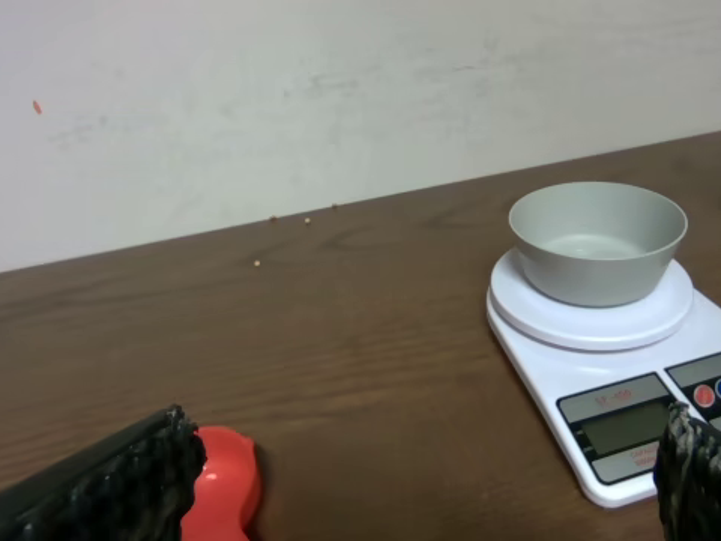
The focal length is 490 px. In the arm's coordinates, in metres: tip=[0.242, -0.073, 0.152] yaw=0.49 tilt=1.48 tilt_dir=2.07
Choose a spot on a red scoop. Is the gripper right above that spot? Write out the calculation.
Red scoop: at (215, 520)
Where the gripper would land: below the picture
Error right in the picture ≈ -0.122 m
Error up in the picture ≈ 0.077 m
Picture right, in the arm's axes = (cos(yaw), sin(yaw)) = (cos(0.49), sin(0.49)) = (0.882, 0.471)
Picture up, in the arm's axes = (-sin(yaw), cos(yaw)) = (-0.471, 0.882)
Move = error right · picture right + error up · picture up = -0.122 · (0.882, 0.471) + 0.077 · (-0.471, 0.882) = (-0.144, 0.010) m
Goal = tip + move = (0.242, -0.073) + (-0.144, 0.010) = (0.098, -0.063) m
Length of the move = √((-0.144)² + 0.010²) = 0.144 m
Lined up (within 0.02 m)? 0.144 ≥ 0.02, so no
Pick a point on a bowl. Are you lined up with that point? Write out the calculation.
Bowl: at (600, 230)
Where the gripper would land: below the picture
Error right in the picture ≈ 0.124 m
Error up in the picture ≈ 0.291 m
Picture right, in the arm's axes = (cos(yaw), sin(yaw)) = (cos(0.49), sin(0.49)) = (0.882, 0.471)
Picture up, in the arm's axes = (-sin(yaw), cos(yaw)) = (-0.471, 0.882)
Move = error right · picture right + error up · picture up = 0.124 · (0.882, 0.471) + 0.291 · (-0.471, 0.882) = (-0.028, 0.315) m
Goal = tip + move = (0.242, -0.073) + (-0.028, 0.315) = (0.214, 0.242) m
Length of the move = √((-0.028)² + 0.315²) = 0.316 m
Lined up (within 0.02 m)? 0.316 ≥ 0.02, so no
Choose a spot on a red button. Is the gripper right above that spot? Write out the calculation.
Red button: at (703, 391)
Where the gripper would land: below the picture
Error right in the picture ≈ 0.145 m
Error up in the picture ≈ 0.142 m
Picture right, in the arm's axes = (cos(yaw), sin(yaw)) = (cos(0.49), sin(0.49)) = (0.882, 0.471)
Picture up, in the arm's axes = (-sin(yaw), cos(yaw)) = (-0.471, 0.882)
Move = error right · picture right + error up · picture up = 0.145 · (0.882, 0.471) + 0.142 · (-0.471, 0.882) = (0.061, 0.194) m
Goal = tip + move = (0.242, -0.073) + (0.061, 0.194) = (0.303, 0.121) m
Length of the move = √(0.061² + 0.194²) = 0.203 m
Lined up (within 0.02 m)? 0.203 ≥ 0.02, so no
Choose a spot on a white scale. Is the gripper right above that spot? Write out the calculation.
White scale: at (610, 361)
Where the gripper would land: below the picture
Error right in the picture ≈ 0.098 m
Error up in the picture ≈ 0.170 m
Picture right, in the arm's axes = (cos(yaw), sin(yaw)) = (cos(0.49), sin(0.49)) = (0.882, 0.471)
Picture up, in the arm's axes = (-sin(yaw), cos(yaw)) = (-0.471, 0.882)
Move = error right · picture right + error up · picture up = 0.098 · (0.882, 0.471) + 0.170 · (-0.471, 0.882) = (0.006, 0.196) m
Goal = tip + move = (0.242, -0.073) + (0.006, 0.196) = (0.248, 0.123) m
Length of the move = √(0.006² + 0.196²) = 0.196 m
Lined up (within 0.02 m)? 0.196 ≥ 0.02, so no
